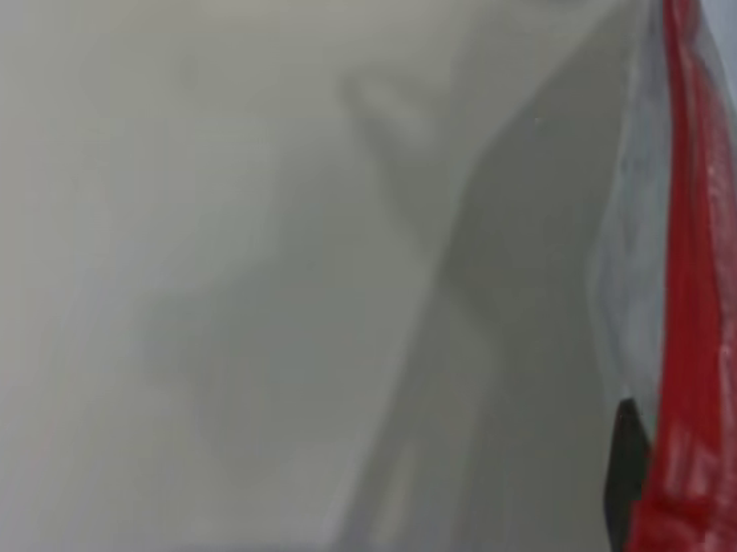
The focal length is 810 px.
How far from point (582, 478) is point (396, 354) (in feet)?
0.225

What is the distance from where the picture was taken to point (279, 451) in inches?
9.70

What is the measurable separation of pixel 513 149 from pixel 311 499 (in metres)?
0.141

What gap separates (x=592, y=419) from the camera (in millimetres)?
258

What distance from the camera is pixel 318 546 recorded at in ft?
0.778

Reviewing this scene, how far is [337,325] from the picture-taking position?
0.861ft

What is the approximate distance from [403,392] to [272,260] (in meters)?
0.061

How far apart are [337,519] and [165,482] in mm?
52

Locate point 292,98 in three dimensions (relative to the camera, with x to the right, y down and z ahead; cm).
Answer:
(-2.7, -6.4, 29.1)

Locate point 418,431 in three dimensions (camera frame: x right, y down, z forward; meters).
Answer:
(0.016, 0.049, 0.252)

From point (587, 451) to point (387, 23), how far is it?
0.560ft

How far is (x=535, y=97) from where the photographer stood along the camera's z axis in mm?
300

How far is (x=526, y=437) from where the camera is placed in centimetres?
25.4

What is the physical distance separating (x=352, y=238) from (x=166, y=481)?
9.7cm

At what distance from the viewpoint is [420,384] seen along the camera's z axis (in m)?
0.258

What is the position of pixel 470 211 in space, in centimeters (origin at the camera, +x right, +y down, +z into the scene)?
(3.5, -2.2, 28.1)

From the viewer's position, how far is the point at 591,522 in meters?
0.246

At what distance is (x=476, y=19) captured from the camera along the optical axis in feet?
1.021
